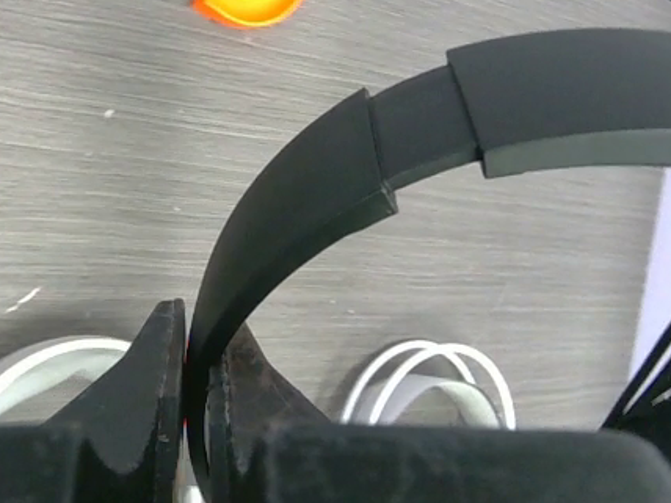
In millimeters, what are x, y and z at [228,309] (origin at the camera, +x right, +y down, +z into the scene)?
(-16, 9, 99)

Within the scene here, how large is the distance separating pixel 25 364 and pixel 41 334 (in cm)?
4.9

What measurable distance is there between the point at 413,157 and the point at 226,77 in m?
0.381

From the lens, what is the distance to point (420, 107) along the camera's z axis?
92mm

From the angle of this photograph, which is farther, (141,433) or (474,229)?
(474,229)

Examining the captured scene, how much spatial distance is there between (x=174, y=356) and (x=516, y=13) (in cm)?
58.8

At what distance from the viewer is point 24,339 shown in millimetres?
381

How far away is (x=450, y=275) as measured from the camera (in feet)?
2.009

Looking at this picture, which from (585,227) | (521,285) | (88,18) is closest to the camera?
(88,18)

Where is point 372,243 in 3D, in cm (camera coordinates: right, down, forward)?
(2.7, -0.6, 54.9)

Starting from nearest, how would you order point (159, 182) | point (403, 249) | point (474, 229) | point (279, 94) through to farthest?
point (159, 182), point (279, 94), point (403, 249), point (474, 229)

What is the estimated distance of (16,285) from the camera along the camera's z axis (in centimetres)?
37.4

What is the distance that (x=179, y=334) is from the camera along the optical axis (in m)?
0.117

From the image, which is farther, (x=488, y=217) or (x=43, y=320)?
(x=488, y=217)

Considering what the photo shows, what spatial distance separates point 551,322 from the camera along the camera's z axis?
0.716m

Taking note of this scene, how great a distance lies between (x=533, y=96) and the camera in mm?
88

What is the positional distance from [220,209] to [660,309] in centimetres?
57.2

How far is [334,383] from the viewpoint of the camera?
0.546m

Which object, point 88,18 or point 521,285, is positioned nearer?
point 88,18

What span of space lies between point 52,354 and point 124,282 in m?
0.079

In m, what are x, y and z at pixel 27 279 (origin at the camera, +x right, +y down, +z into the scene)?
(-0.182, 0.017, 0.378)

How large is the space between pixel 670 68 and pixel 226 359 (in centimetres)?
7.0

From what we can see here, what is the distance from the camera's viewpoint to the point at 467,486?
0.034m
